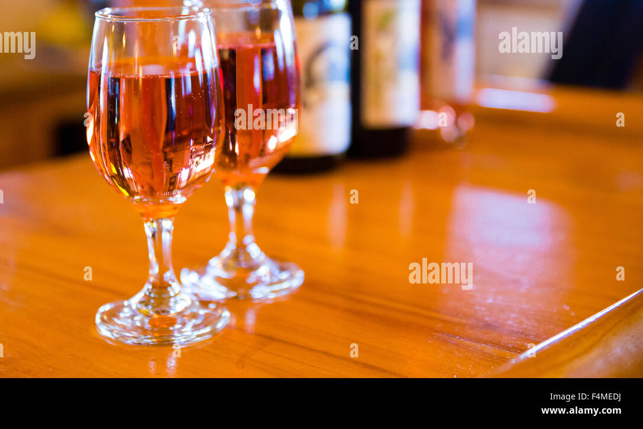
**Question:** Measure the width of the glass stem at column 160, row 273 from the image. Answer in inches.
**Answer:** Approx. 0.5 in

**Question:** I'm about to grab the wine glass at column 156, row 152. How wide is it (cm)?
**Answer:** Approx. 6.0 cm

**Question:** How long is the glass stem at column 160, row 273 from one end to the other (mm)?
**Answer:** Approx. 49 mm

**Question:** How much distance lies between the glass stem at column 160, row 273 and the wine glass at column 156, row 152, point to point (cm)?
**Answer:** Approx. 7.7 cm

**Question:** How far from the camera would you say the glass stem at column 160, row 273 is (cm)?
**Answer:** Approx. 63.5 cm

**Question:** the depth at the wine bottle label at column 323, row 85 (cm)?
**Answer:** Approx. 81.1 cm

